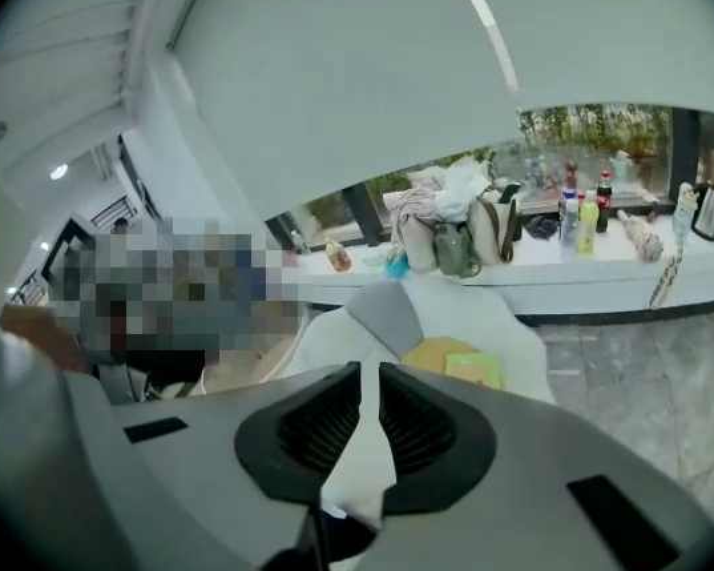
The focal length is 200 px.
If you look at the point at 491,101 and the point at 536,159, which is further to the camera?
the point at 536,159

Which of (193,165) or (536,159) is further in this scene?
(193,165)

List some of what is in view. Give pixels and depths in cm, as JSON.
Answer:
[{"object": "book", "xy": [476, 369], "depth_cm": 53.4}]

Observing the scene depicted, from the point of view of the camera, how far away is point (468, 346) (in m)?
0.653

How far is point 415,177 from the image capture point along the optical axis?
1.073 m

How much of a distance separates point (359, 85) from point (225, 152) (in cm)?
115.0

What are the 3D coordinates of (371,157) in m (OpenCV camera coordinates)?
(0.061, -0.567, 0.791)

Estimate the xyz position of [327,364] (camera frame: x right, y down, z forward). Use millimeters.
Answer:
(-103, 276, 690)

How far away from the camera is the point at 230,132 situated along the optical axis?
1016mm

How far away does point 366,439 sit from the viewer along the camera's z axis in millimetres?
578

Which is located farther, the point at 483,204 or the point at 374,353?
the point at 374,353

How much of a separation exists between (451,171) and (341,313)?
100.3 centimetres

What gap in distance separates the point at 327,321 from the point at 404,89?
94.4 cm

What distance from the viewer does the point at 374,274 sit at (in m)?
1.004

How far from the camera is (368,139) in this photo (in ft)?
2.413

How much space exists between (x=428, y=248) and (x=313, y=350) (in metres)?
0.584

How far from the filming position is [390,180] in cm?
111.1

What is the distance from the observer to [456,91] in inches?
18.45
